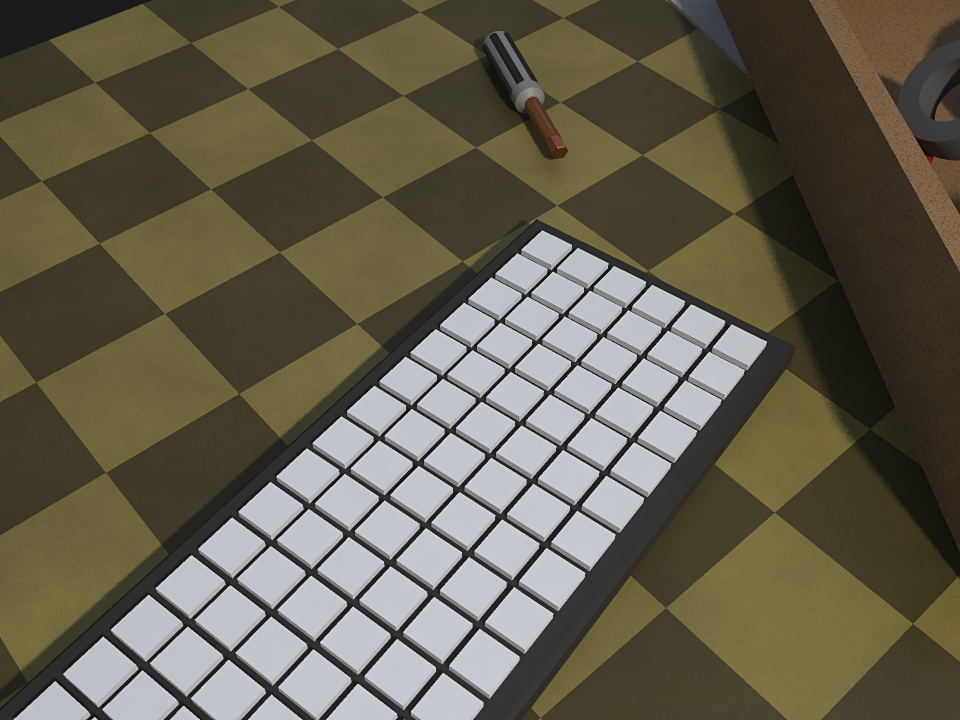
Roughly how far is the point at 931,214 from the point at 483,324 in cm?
17.5

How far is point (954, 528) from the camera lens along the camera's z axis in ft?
1.25

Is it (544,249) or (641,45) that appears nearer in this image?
(544,249)

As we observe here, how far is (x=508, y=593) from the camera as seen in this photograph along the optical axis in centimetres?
35.4

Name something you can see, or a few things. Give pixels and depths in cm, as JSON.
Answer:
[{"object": "keyboard", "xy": [439, 511], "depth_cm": 37.5}]

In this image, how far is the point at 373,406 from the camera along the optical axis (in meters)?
0.40

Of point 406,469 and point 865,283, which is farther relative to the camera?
point 865,283

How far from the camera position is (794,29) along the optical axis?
0.51 meters

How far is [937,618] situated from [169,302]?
33.2cm

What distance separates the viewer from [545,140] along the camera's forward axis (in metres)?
0.53

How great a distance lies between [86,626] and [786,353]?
28.4 cm

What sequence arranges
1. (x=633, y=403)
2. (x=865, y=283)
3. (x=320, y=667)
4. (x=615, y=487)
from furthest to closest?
(x=865, y=283) → (x=633, y=403) → (x=615, y=487) → (x=320, y=667)

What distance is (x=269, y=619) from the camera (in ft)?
1.13

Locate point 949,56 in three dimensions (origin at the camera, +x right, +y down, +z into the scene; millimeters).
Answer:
(217, -140, 486)

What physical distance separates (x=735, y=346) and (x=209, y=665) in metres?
0.23

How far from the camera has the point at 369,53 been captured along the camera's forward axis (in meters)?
0.59

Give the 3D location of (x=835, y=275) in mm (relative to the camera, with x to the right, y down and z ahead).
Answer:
(161, -38, 476)

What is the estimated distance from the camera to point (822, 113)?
47.8 cm
